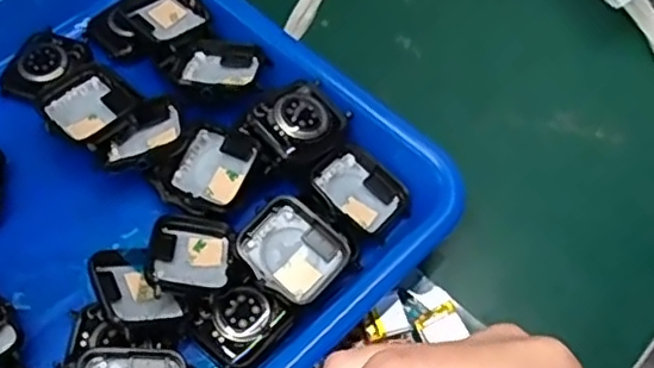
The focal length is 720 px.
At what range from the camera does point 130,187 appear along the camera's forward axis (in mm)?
330

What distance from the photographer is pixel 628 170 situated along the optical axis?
39.0 centimetres

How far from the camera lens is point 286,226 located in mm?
313

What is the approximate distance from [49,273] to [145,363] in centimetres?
6.6

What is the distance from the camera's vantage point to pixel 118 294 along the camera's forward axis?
0.288 meters

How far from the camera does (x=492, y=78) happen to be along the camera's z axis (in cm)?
41.2

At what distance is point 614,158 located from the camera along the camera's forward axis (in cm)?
39.2

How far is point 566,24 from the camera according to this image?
42.8 cm

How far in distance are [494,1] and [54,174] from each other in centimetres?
26.8

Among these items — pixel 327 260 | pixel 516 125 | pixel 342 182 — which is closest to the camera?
pixel 327 260

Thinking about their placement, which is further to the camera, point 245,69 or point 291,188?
point 245,69

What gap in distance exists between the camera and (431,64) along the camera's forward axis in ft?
1.344

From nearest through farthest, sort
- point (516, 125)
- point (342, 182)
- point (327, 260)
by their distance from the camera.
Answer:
point (327, 260) → point (342, 182) → point (516, 125)

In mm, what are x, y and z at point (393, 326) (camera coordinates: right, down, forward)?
(28, 62, 310)

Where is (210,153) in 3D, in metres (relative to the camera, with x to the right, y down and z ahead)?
(-0.054, -0.014, 0.330)

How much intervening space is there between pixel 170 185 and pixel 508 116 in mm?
188

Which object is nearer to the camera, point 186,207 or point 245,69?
point 186,207

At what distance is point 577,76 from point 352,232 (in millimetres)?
175

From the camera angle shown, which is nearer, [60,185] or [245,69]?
[60,185]

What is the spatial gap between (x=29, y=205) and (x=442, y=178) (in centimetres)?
18.8

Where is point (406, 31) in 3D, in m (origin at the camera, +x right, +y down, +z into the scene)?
(0.044, -0.086, 0.425)

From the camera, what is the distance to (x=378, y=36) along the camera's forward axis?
422 mm

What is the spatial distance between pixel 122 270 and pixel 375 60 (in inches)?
7.65
